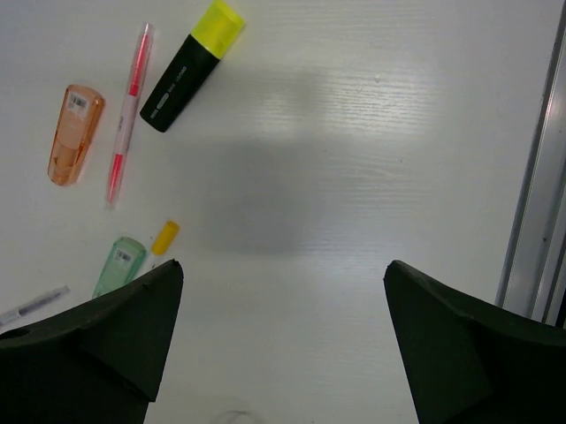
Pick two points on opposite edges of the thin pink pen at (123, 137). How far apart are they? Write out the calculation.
Actual span ≈ 14.8 cm
Edges: (109, 204), (149, 24)
Span in the image = √((149 - 109)² + (204 - 24)²) = 184 px
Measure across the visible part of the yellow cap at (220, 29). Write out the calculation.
Actual span ≈ 2.5 cm
Edges: (203, 17), (233, 39)
Span in the image = √((233 - 203)² + (39 - 17)²) = 37 px
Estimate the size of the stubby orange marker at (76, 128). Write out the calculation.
Actual span ≈ 8.5 cm
Edges: (62, 186), (87, 87)
Span in the image = √((87 - 62)² + (186 - 87)²) = 102 px
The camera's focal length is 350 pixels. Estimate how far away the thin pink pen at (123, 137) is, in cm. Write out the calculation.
Distance from the camera = focal length · actual span / span in the image = 350 · 14.8 / 184 = 28.2 cm
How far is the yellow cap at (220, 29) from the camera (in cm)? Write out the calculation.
Distance from the camera = focal length · actual span / span in the image = 350 · 2.5 / 37 = 23.6 cm
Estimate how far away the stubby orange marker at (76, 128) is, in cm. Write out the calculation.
Distance from the camera = focal length · actual span / span in the image = 350 · 8.5 / 102 = 29.2 cm
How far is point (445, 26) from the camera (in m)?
0.248
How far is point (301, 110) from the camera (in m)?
0.270
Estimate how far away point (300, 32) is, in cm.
25.3
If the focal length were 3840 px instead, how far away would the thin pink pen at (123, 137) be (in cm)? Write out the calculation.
Distance from the camera = focal length · actual span / span in the image = 3840 · 14.8 / 184 = 308.9 cm
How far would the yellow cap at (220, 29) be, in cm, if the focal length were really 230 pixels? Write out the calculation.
Distance from the camera = focal length · actual span / span in the image = 230 · 2.5 / 37 = 15.5 cm
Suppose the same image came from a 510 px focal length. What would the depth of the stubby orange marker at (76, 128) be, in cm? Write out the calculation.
Distance from the camera = focal length · actual span / span in the image = 510 · 8.5 / 102 = 42.5 cm
